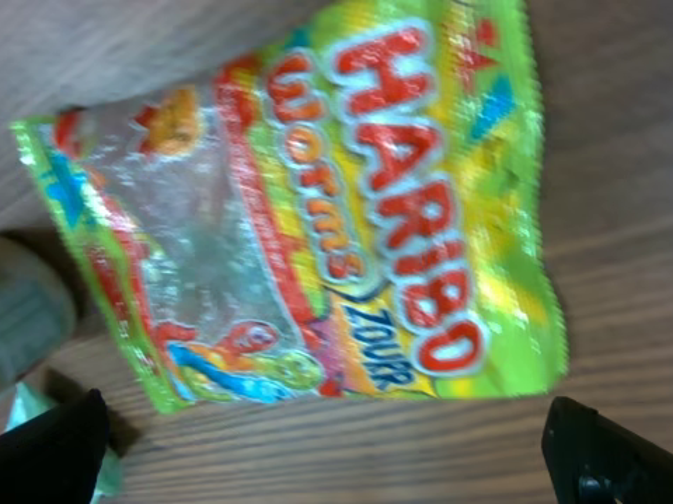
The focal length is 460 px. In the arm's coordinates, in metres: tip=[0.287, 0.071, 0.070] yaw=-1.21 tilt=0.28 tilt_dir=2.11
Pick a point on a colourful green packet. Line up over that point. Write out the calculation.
Colourful green packet: at (293, 203)
Where the gripper would land: (374, 286)
Offset right in the picture ≈ -0.025 m
Offset up in the picture ≈ 0.025 m
Picture right, in the arm's axes = (cos(yaw), sin(yaw)) = (cos(-1.21), sin(-1.21)) = (0.353, -0.936)
Picture up, in the arm's axes = (-sin(yaw), cos(yaw)) = (0.936, 0.353)
Move = offset right × picture right + offset up × picture up = -0.025 × (0.353, -0.936) + 0.025 × (0.936, 0.353) = (0.015, 0.032) m
New position = tip + move = (0.287, 0.071) + (0.015, 0.032) = (0.302, 0.103) m
Distance to move = √(0.015² + 0.032²) = 0.035 m
Lined up before moving (within 0.02 m)? 0.035 ≥ 0.02, so no
